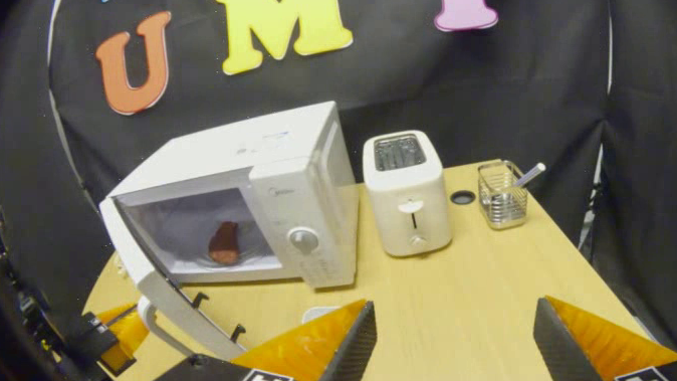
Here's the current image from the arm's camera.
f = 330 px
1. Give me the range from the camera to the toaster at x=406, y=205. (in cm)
The z-distance from the camera to the toaster at x=406, y=205 is 47.4 cm.
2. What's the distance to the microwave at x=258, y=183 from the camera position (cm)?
The microwave at x=258, y=183 has a depth from the camera of 38.8 cm.
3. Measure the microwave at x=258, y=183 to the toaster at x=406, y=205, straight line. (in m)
Measured point to point, the microwave at x=258, y=183 and the toaster at x=406, y=205 are 0.221 m apart.
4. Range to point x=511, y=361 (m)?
In camera coordinates, point x=511, y=361 has a depth of 0.296 m.
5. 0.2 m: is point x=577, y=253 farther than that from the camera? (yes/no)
yes
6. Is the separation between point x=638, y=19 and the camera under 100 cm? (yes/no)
yes
